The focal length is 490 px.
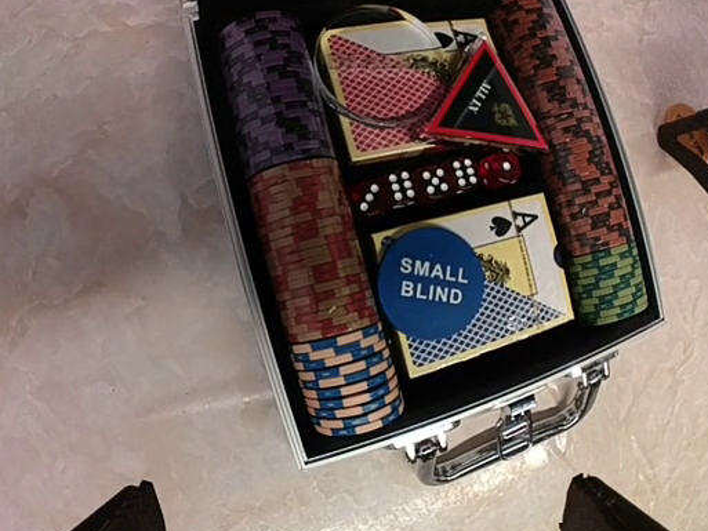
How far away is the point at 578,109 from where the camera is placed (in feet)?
0.70

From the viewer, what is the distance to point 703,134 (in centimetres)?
28.7

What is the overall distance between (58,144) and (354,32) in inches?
6.02

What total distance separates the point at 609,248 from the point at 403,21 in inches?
5.72

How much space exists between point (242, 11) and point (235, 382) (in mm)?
166

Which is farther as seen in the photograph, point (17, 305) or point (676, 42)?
point (676, 42)

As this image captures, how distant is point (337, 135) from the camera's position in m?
0.21

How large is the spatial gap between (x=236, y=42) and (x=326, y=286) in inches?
4.28

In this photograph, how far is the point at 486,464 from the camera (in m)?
0.22

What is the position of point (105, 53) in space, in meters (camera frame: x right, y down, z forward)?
(-0.128, -0.110, 0.214)

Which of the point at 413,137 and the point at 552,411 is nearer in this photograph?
the point at 413,137

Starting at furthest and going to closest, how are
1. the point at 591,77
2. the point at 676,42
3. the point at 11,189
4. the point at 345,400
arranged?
the point at 676,42 → the point at 591,77 → the point at 11,189 → the point at 345,400

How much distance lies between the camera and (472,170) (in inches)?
8.75

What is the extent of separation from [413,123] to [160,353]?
6.09 inches

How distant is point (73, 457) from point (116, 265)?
96 mm

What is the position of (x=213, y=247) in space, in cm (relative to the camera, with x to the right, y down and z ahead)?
(-6.4, -0.8, 21.8)

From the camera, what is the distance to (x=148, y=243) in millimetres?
212

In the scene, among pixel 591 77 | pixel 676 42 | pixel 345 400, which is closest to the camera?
pixel 345 400

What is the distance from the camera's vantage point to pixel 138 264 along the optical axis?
21.0cm

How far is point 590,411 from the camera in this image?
0.819 feet

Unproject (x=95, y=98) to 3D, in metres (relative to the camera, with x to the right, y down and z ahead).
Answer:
(-0.129, -0.084, 0.211)

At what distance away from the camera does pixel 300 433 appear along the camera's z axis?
0.619 ft

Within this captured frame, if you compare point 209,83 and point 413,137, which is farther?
point 413,137
